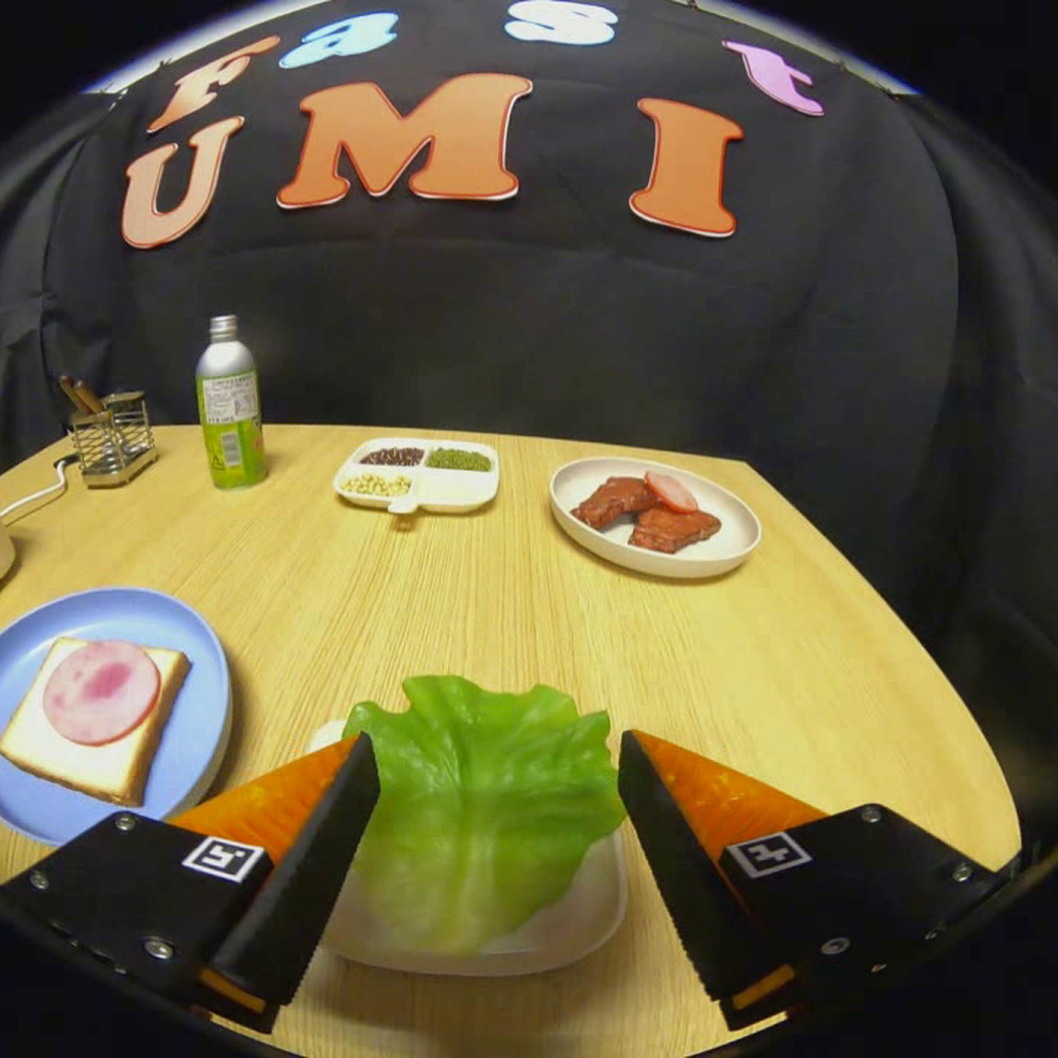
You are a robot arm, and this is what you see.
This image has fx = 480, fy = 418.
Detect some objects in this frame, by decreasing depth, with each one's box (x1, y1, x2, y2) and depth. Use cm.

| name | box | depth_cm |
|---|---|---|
| white divided tray | [334, 438, 500, 514] | 44.5 |
| brown cooked meat | [572, 476, 658, 530] | 42.2 |
| white plate | [550, 457, 761, 579] | 41.2 |
| metal wire basket | [71, 391, 157, 488] | 41.1 |
| brown cooked meat | [629, 507, 720, 554] | 39.8 |
| green bottle | [195, 314, 266, 489] | 37.0 |
| green lettuce leaf | [344, 676, 625, 954] | 16.8 |

